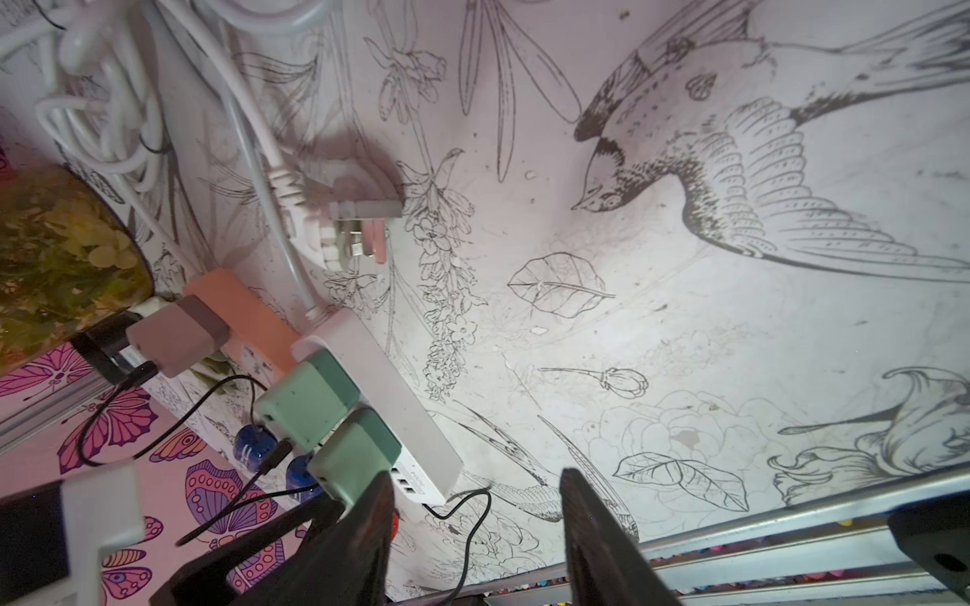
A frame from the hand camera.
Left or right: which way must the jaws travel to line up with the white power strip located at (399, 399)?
Left

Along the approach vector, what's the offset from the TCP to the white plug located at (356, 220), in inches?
3.8 inches

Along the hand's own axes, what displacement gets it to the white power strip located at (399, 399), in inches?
2.3 inches to the left; 3.4 inches down; 5.2 inches forward

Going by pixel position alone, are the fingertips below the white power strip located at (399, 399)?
Yes

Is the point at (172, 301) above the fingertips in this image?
Yes

